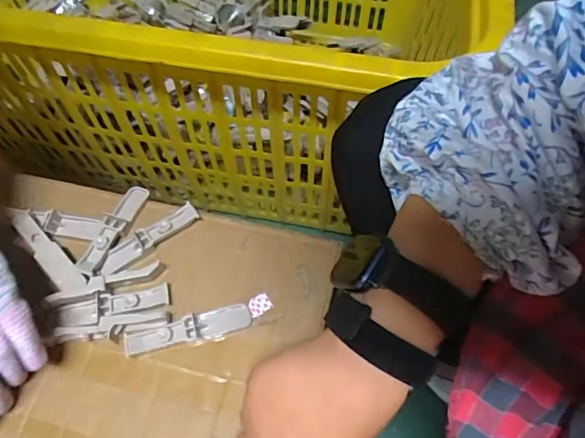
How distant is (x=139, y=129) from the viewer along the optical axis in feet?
2.03

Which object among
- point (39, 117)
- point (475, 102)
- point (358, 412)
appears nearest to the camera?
point (358, 412)

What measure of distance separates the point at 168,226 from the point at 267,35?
2.071 feet

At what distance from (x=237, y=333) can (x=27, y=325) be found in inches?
5.96

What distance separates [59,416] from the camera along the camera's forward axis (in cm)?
36.3

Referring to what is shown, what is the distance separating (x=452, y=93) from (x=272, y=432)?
23.7 centimetres

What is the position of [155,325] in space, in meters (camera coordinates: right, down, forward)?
(-0.110, 0.085, 0.385)

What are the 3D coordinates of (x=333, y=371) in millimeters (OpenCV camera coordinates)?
(23, 87, 275)

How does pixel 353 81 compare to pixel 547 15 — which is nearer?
pixel 547 15

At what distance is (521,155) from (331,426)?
0.18 metres

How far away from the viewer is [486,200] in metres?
0.27

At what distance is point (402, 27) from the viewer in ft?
3.36

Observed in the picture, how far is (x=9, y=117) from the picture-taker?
2.199ft

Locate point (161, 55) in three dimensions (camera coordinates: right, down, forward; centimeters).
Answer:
(-12.1, -15.1, 44.5)

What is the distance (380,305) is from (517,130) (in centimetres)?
12.3

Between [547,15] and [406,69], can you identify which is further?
[406,69]

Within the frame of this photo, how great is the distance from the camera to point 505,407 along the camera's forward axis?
38.7 centimetres

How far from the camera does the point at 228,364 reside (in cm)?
37.6

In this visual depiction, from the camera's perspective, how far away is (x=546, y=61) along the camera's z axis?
0.917 ft

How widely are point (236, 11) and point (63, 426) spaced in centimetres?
79.6

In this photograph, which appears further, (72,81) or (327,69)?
(72,81)

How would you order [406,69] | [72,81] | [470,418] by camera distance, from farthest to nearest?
[72,81], [406,69], [470,418]

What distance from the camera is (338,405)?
271 millimetres
